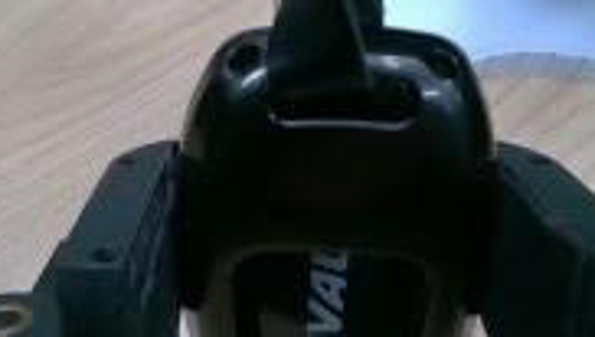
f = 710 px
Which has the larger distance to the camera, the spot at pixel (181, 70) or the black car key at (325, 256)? The spot at pixel (181, 70), I'd say.
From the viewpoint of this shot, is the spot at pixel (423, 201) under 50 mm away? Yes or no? No.
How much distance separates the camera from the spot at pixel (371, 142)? Roughly 89 mm.
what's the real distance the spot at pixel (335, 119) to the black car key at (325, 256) Roughly 19 mm.
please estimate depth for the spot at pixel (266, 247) About 93 mm from the camera.
